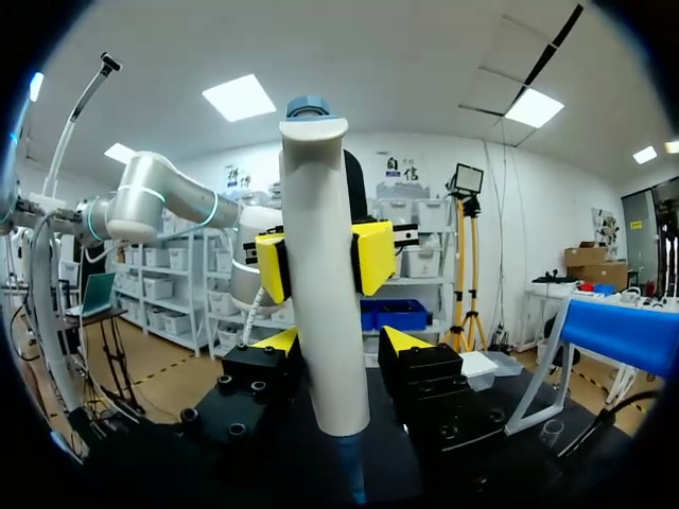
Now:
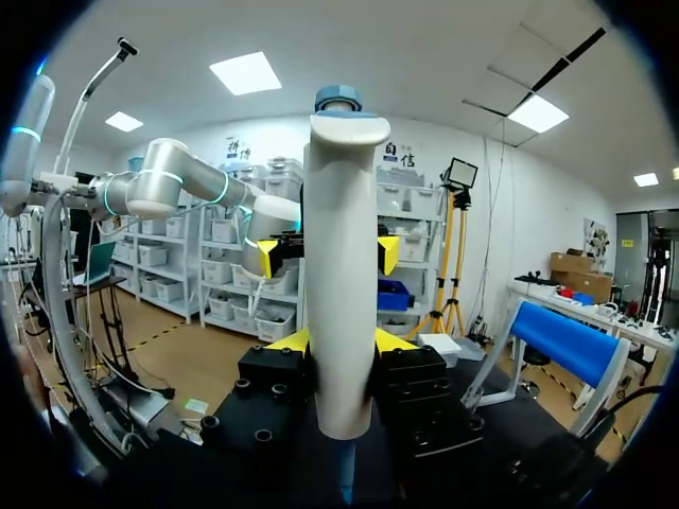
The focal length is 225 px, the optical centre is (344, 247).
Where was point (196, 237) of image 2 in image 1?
[201, 268]
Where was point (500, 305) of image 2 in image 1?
[520, 311]
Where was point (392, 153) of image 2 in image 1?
[394, 168]
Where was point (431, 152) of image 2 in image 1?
[433, 161]
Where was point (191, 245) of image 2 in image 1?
[196, 276]
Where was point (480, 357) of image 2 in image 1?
[517, 372]
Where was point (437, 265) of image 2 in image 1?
[453, 278]
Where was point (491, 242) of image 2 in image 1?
[504, 247]
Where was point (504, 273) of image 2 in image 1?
[520, 277]
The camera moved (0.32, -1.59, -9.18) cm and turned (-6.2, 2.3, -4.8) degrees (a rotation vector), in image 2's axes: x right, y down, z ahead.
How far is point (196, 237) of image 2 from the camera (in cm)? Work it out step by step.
Match in image 1: (201, 268)
Lens distortion: too large to triangulate
Estimated depth ≈ 240.4 cm
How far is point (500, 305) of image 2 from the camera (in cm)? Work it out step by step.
Match in image 1: (520, 311)
Lens distortion: too large to triangulate
Estimated depth ≈ 231.9 cm
